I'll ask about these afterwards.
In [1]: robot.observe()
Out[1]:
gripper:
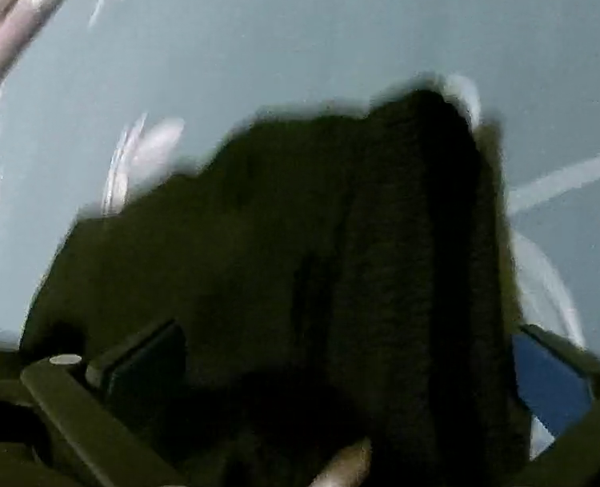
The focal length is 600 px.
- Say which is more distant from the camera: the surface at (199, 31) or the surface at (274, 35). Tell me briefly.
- The surface at (199, 31), I'd say.
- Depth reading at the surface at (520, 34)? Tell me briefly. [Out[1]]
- Approximately 7.4 inches.
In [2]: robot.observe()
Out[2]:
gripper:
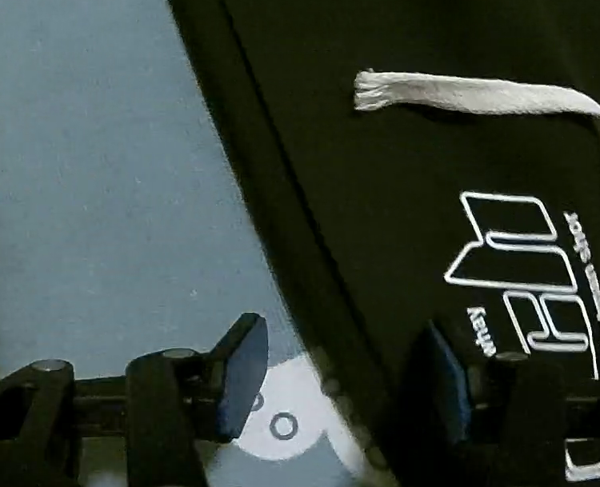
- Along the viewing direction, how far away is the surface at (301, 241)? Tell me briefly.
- The surface at (301, 241) sits about 6.6 inches away.
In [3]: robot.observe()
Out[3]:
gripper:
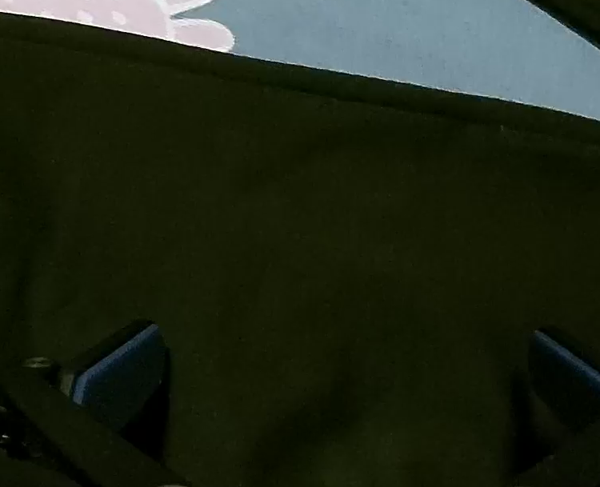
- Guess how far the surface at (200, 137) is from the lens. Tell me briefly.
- Looks like 7.3 inches.
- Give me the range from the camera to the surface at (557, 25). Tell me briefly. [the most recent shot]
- That's 8.9 inches.
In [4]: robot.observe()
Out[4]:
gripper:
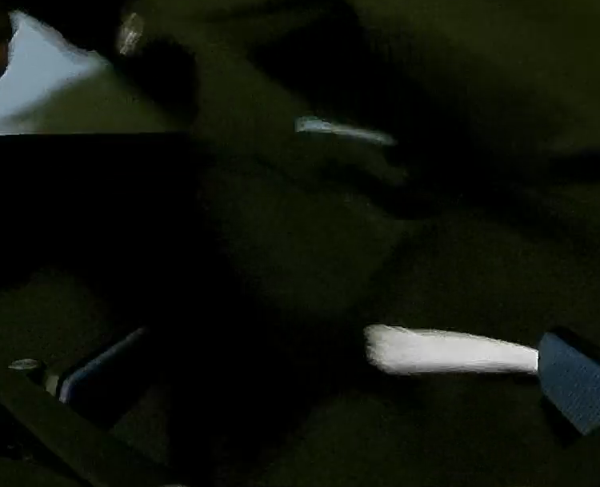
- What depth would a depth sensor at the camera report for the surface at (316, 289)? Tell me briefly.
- Approximately 7.3 inches.
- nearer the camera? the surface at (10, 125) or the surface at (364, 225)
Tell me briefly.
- The surface at (364, 225) is in front.
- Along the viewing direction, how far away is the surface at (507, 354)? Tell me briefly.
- About 6.3 inches.
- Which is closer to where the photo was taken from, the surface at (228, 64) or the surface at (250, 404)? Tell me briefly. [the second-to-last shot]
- The surface at (250, 404) is nearer the lens.
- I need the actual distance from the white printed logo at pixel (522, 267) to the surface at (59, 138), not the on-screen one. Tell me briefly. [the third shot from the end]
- approx 5.7 inches
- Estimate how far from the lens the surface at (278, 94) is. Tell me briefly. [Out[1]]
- 11.4 inches, roughly.
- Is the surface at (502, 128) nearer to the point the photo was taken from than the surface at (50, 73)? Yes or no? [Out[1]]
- Yes.
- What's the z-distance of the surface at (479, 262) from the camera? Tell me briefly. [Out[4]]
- Depth: 7.1 inches.
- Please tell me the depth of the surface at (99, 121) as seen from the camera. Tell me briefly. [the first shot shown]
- 20.1 inches.
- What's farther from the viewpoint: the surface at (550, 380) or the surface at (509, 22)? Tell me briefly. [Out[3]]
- The surface at (509, 22) is further.
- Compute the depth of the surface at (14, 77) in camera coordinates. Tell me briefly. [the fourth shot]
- Approximately 11.4 inches.
